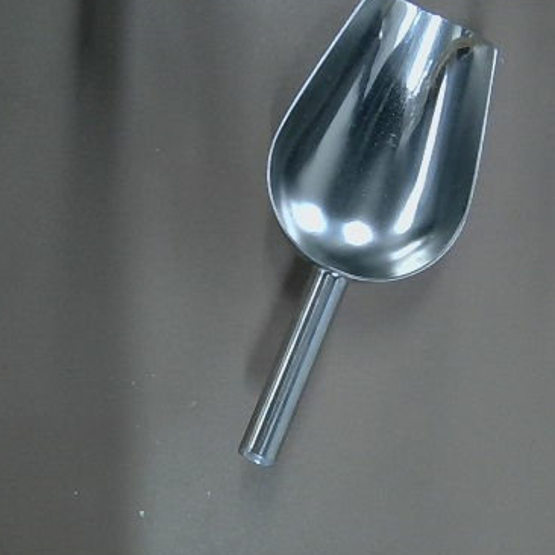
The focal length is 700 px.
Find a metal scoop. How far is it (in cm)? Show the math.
Pixel: (373, 159)
Edges: (246, 457), (441, 17)
Span in the image = √((441 − 246)² + (457 − 17)²) = 481 px
Actual span ≈ 23.4 cm
Depth = focal length × actual span / span in the image = 700 × 23.4 / 481 = 34.1 cm
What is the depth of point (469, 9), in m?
0.36
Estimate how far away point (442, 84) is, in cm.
34.2
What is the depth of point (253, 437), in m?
0.32
